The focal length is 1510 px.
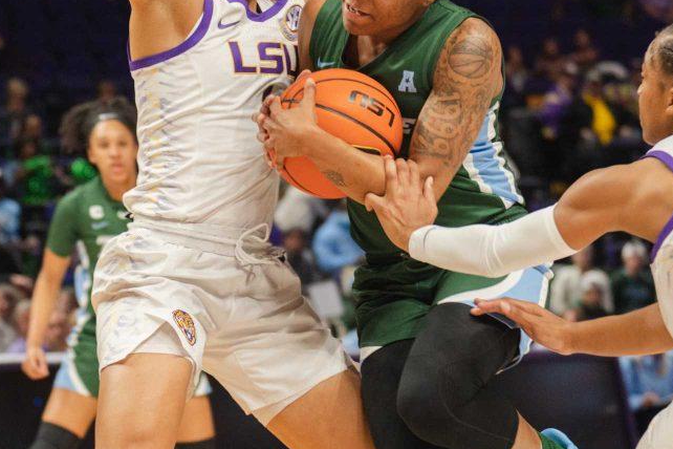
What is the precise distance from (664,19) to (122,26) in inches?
294

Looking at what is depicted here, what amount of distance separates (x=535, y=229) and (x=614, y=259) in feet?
35.9

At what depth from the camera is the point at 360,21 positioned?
12.8ft

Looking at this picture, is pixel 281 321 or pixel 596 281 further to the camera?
pixel 596 281

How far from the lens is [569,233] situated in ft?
11.2

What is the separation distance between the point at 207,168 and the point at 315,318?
533 millimetres

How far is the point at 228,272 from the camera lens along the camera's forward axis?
12.7 feet

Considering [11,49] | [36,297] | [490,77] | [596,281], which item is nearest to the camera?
[490,77]

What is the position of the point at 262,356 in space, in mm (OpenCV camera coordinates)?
(-193, 344, 3933)

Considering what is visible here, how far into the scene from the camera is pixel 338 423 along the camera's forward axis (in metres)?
3.94

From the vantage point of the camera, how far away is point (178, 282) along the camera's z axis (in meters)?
3.80

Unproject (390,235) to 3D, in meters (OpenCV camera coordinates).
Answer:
(0.13, 0.03, 3.75)

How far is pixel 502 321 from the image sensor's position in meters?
3.88

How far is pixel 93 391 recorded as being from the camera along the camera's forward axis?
22.1 ft

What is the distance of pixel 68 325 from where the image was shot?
1000cm

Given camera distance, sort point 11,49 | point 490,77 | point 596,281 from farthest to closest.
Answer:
point 11,49 > point 596,281 > point 490,77

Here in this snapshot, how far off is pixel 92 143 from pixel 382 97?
3334 mm

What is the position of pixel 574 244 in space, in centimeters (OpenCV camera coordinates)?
(54, 5, 344)

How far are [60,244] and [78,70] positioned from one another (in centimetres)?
901

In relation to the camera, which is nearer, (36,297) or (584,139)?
(36,297)

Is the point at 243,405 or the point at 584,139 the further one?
the point at 584,139

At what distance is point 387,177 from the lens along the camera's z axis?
3.77 meters

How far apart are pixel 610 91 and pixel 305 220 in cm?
560
